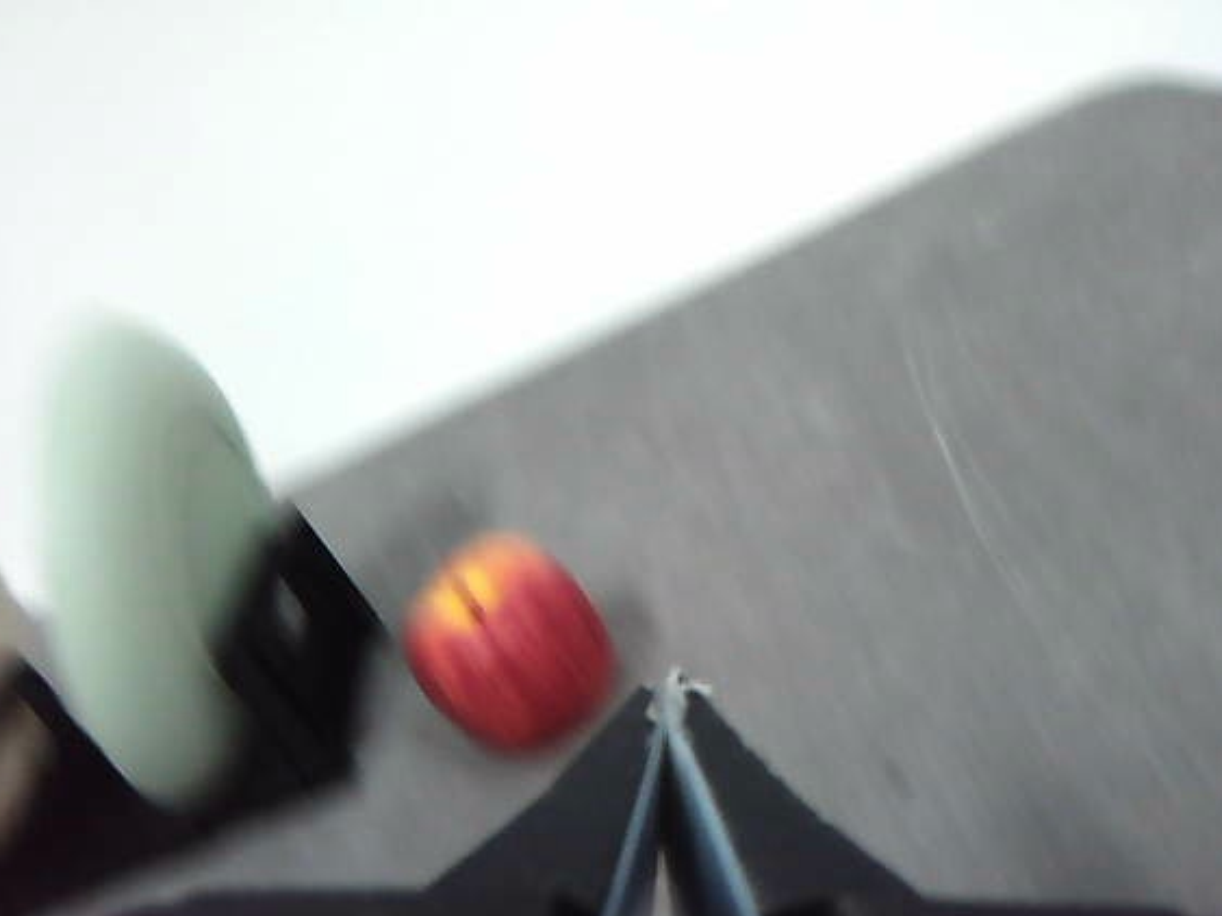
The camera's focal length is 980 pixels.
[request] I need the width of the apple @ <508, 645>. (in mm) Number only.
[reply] 83
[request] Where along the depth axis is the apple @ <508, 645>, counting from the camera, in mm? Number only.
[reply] 351
